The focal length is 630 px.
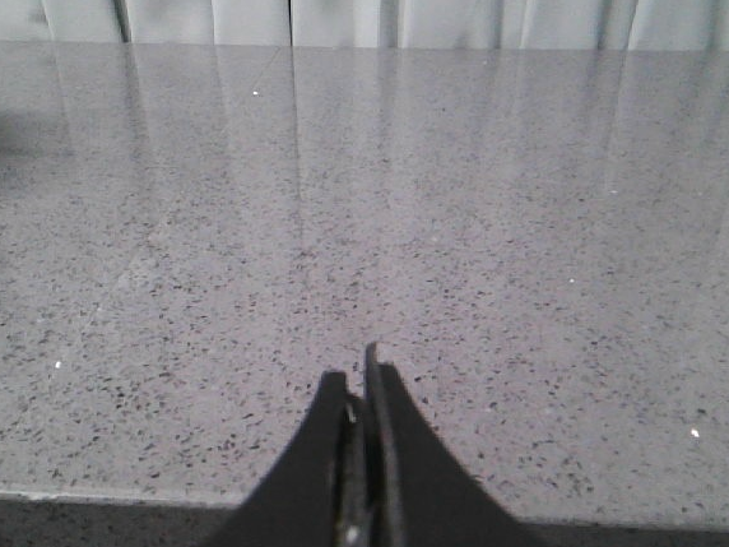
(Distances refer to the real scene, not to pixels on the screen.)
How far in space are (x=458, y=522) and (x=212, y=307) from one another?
0.216 metres

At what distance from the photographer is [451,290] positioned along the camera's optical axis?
288 millimetres

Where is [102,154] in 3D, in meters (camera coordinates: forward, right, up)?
(0.421, -0.178, 0.081)

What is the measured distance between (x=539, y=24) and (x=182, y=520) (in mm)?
683

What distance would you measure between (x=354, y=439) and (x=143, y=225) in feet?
0.895

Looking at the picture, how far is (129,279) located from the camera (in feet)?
0.949

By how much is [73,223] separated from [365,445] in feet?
0.949

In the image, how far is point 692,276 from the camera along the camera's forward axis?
30.3cm

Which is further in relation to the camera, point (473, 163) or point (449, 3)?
point (449, 3)

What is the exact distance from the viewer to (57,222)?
1.103 ft

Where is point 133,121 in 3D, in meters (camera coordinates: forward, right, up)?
(0.484, -0.181, 0.118)

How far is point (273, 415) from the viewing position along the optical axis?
8.59 inches

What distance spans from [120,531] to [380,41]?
648 mm

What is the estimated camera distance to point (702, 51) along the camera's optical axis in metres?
0.724

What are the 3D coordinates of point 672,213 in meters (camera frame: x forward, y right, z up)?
(0.360, 0.173, 0.034)

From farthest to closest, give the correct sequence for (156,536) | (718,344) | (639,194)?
(639,194) > (718,344) > (156,536)

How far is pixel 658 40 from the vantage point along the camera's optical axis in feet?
2.376

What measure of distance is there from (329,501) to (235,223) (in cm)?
27.8

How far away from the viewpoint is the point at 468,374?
23.8 cm

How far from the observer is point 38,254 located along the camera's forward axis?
30.7cm

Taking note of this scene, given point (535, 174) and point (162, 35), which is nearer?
point (535, 174)

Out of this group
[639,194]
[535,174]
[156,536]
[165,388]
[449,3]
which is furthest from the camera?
[449,3]

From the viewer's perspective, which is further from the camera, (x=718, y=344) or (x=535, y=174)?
(x=535, y=174)
